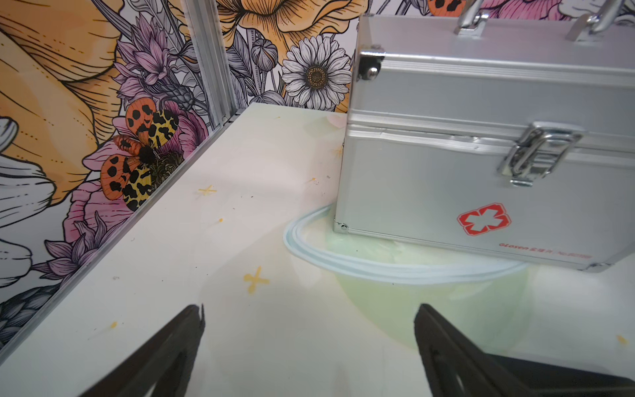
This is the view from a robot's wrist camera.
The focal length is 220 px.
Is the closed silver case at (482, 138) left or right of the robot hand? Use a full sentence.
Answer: For alignment with the closed silver case at (482, 138), the direction of travel is right.
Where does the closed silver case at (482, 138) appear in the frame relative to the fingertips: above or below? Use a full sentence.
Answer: The closed silver case at (482, 138) appears above the fingertips in the frame.
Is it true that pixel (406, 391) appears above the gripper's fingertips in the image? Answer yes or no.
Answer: No.
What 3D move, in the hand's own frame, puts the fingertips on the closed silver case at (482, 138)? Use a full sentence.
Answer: The fingertips will meet the closed silver case at (482, 138) after a gripper-frame move of 11.2 centimeters to the right, 5.2 centimeters up and 8.3 centimeters forward.
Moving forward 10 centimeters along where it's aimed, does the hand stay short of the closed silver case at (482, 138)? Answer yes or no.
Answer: No
